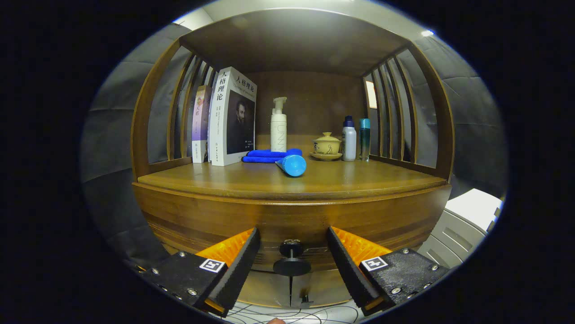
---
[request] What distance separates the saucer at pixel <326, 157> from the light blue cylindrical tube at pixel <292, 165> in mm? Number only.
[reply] 190
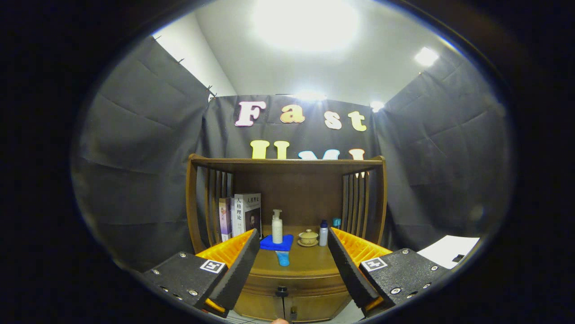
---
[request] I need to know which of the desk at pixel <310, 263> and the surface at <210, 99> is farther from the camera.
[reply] surface at <210, 99>
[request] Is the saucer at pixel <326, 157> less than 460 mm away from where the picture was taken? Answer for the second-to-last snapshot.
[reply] yes
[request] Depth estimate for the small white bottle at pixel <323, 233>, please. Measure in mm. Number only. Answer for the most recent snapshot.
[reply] 531
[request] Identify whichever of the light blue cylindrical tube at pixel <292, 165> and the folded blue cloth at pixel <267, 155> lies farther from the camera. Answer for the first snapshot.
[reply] folded blue cloth
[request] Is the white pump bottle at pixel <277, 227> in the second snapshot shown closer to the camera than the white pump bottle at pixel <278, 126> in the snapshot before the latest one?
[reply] no
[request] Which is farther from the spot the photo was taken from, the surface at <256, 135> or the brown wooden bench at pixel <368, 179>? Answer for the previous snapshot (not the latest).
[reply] surface at <256, 135>
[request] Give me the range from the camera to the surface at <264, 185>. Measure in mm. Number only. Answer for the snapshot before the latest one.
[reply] 160
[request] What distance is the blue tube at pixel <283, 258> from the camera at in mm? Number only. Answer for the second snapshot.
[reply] 400
